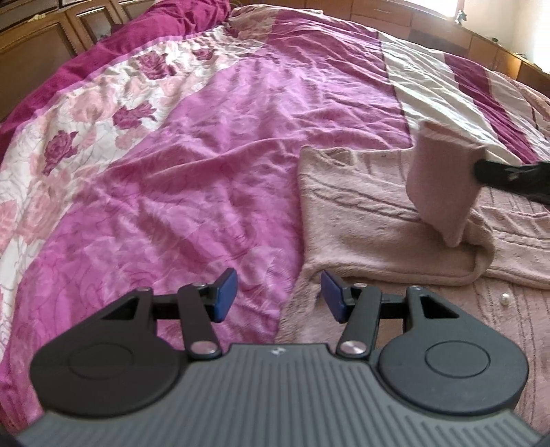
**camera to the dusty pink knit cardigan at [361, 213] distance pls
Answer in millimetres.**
249

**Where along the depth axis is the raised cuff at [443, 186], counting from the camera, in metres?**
0.182

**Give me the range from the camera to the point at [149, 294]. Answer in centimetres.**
8.7

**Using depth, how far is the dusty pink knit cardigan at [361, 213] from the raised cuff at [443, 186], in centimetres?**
9.0

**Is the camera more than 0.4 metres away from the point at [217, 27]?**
yes

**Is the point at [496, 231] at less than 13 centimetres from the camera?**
no

